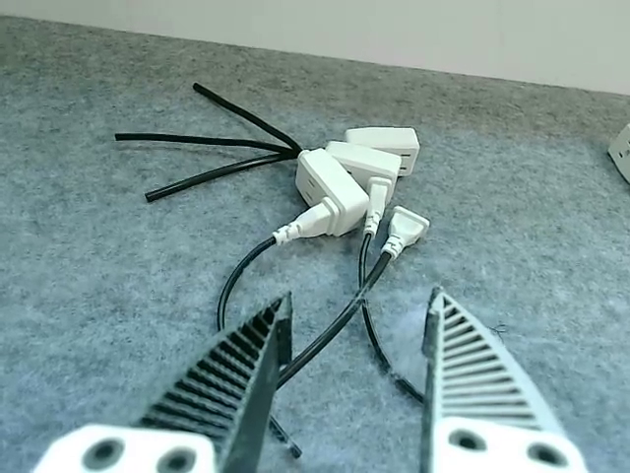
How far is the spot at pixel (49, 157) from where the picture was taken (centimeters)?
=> about 26.9 cm
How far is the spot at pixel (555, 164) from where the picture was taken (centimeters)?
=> about 34.9 cm
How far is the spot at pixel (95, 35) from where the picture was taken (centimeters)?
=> about 37.5 cm
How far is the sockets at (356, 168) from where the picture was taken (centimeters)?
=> about 26.4 cm
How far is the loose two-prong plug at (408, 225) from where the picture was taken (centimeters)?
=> about 25.9 cm
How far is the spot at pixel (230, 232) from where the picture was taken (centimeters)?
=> about 25.0 cm
